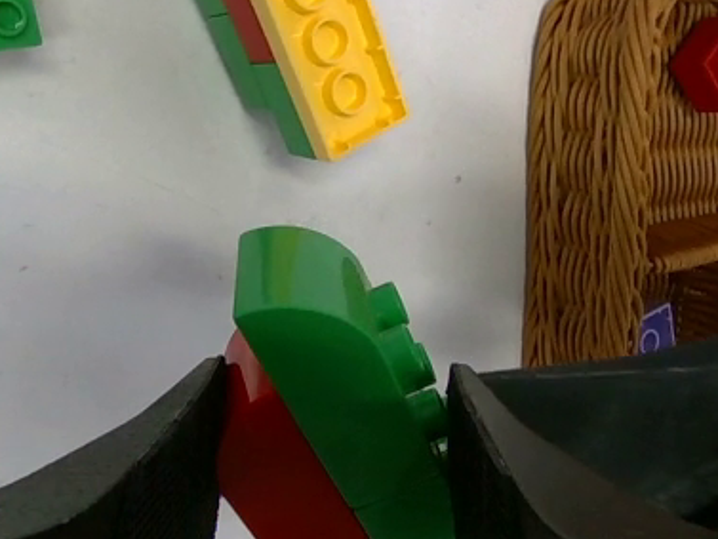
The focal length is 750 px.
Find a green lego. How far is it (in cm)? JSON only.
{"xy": [330, 338], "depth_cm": 12.3}
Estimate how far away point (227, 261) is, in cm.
26.7
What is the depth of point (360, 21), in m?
0.223
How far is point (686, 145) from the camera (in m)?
0.378
